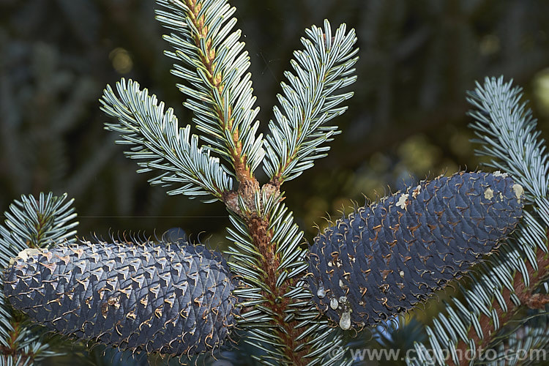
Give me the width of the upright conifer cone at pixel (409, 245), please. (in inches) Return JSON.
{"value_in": 1.5}
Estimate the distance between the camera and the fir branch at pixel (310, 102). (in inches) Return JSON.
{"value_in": 11.1}
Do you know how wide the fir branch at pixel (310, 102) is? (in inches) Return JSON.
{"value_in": 1.0}
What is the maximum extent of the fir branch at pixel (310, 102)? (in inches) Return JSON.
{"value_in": 2.8}
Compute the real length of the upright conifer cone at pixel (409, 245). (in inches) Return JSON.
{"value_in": 3.4}
